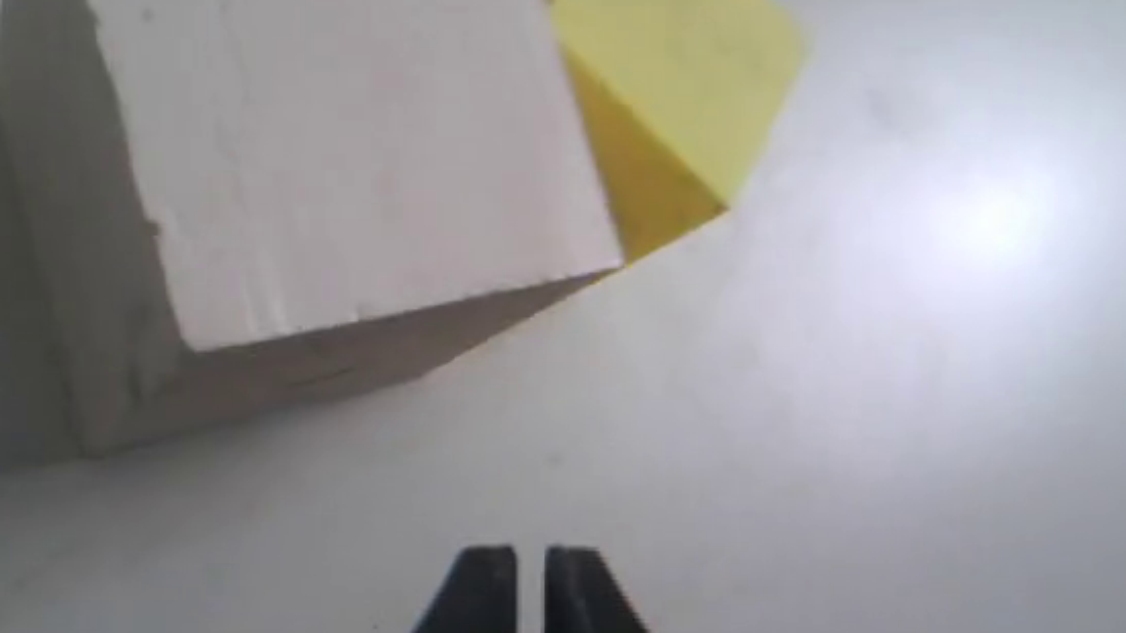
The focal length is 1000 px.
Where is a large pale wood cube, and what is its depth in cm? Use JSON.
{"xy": [299, 148], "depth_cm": 14.8}
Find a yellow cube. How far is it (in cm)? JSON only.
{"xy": [682, 52], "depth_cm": 22.6}
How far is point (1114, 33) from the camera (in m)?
0.48
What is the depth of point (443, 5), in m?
0.17
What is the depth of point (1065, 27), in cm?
45.5
